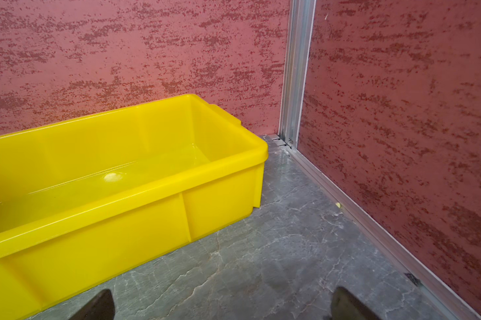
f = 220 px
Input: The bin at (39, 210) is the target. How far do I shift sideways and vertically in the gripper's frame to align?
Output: left 10.2in; down 3.9in
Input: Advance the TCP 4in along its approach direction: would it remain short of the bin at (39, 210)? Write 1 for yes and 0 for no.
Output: 1
